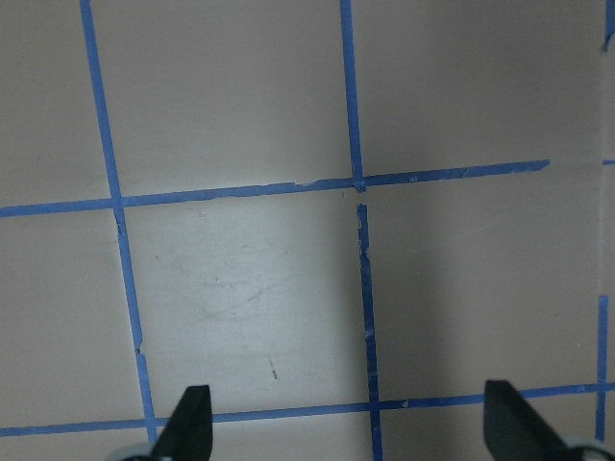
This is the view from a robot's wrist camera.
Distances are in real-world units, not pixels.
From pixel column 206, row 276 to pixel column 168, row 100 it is 6.9 inches.
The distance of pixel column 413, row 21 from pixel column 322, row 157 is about 5.9 inches.
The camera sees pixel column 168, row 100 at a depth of 16.6 inches.
